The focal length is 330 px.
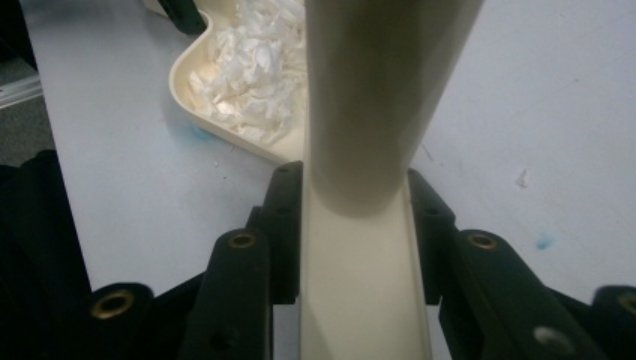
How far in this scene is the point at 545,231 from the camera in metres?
0.187

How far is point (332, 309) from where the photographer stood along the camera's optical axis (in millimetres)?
70

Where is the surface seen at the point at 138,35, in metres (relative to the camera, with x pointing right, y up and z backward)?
(-0.140, 0.114, -0.253)

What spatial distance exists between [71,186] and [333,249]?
0.194 meters

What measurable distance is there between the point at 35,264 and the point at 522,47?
0.377 m

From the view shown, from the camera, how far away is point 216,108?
0.211m

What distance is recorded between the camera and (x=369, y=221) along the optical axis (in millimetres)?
83

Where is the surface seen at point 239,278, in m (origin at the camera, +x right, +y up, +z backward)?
(-0.015, -0.019, -0.062)

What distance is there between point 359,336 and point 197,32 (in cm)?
23.3

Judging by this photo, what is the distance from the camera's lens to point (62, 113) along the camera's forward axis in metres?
0.220

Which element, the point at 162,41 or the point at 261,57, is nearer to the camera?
the point at 261,57

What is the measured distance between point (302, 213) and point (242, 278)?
27 millimetres

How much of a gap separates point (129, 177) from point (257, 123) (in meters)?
0.085

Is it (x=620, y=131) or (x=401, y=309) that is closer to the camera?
(x=401, y=309)

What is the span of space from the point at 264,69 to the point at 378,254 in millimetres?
168

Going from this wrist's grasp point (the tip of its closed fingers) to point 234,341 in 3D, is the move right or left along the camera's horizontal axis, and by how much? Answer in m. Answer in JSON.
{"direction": "left", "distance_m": 0.022}

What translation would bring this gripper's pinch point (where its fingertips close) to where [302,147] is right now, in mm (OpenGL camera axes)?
(-18, 29, -95)

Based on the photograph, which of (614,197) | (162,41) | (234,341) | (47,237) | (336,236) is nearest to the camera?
(234,341)

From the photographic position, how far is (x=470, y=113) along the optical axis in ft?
0.734

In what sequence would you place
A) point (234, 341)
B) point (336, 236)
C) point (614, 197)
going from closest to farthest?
point (234, 341)
point (336, 236)
point (614, 197)

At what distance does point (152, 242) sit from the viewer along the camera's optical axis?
0.182m

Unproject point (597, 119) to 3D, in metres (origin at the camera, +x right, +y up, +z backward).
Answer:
(0.194, 0.043, -0.223)

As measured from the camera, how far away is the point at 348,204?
85 mm

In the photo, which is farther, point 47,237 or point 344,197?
point 47,237

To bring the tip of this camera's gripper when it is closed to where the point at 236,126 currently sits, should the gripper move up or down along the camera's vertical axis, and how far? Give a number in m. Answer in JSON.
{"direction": "up", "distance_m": 0.043}

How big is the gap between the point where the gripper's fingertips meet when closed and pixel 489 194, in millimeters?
128

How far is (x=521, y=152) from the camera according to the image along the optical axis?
0.210 metres
